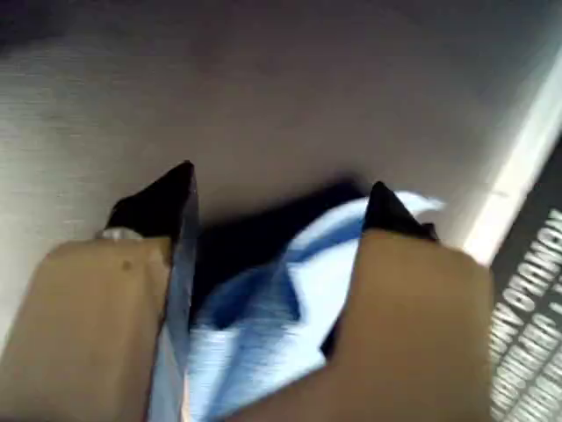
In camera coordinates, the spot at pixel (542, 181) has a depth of 52 centimeters.
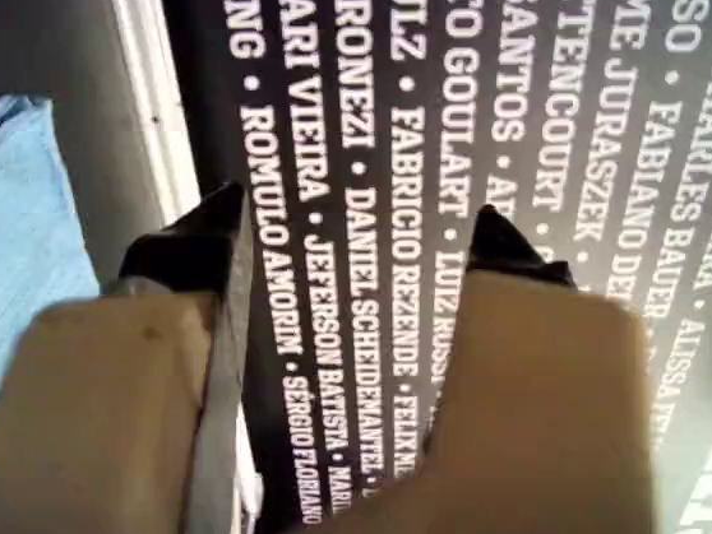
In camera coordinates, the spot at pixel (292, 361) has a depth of 77 centimeters.
